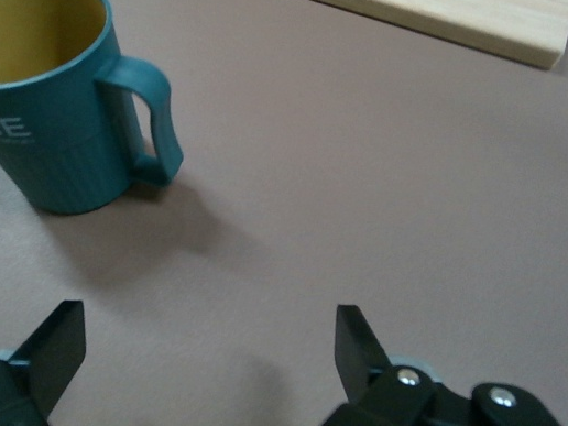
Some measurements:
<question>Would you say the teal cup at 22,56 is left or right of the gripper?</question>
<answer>left</answer>
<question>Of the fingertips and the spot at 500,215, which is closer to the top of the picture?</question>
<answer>the spot at 500,215</answer>
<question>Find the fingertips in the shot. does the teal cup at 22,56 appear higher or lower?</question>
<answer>higher</answer>
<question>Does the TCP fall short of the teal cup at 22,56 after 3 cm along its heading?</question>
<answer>yes</answer>
